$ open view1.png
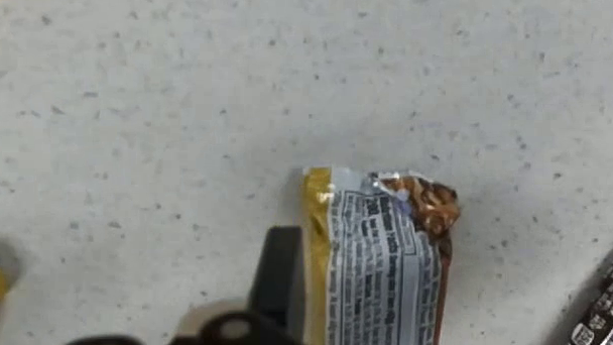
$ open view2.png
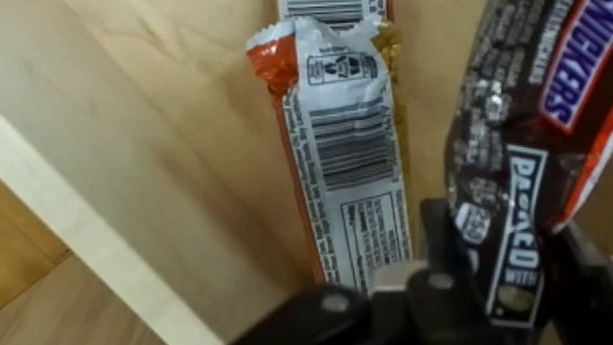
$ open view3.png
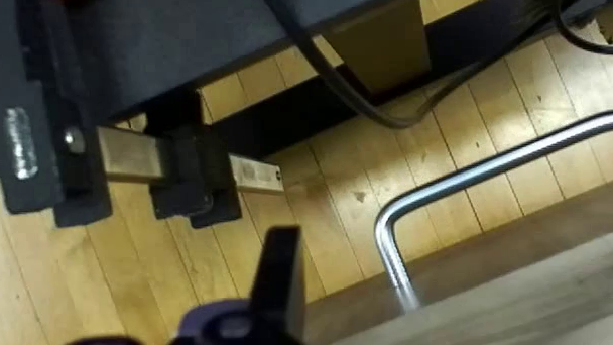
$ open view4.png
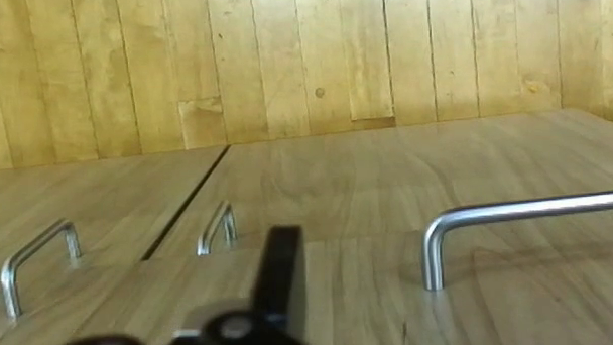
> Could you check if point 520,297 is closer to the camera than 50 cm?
yes
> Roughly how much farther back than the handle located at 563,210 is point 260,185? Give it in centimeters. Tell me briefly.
By about 41.1 cm.
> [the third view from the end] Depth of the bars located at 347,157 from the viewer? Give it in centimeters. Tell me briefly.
Maybe 23.5 cm.
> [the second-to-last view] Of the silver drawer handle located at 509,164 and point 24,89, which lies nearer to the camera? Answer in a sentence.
Point 24,89 is the nearer one.
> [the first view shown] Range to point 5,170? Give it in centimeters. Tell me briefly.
Looks like 22.8 cm.
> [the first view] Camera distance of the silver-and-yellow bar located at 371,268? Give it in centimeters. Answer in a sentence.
The camera is 22.3 cm from the silver-and-yellow bar located at 371,268.
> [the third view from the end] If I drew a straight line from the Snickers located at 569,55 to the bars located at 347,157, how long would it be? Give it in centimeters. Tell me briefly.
Roughly 11.5 cm in a straight line.
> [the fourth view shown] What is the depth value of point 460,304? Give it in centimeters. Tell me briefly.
Roughly 26.6 cm from the viewpoint.
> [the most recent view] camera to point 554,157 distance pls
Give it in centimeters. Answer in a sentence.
Point 554,157 sits about 65.1 cm away.
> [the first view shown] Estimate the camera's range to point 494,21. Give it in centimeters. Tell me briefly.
Somewhere near 21.7 cm.
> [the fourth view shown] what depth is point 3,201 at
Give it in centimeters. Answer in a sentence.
Point 3,201 sits about 74.8 cm away.
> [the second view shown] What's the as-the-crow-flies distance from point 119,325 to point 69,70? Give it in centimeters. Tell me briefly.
Around 38.0 cm, point to point.
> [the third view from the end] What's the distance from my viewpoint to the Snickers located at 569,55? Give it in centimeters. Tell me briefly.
Estimated at 12.6 cm.
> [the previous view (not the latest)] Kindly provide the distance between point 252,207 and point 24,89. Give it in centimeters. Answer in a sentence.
That's roughly 83.8 cm.
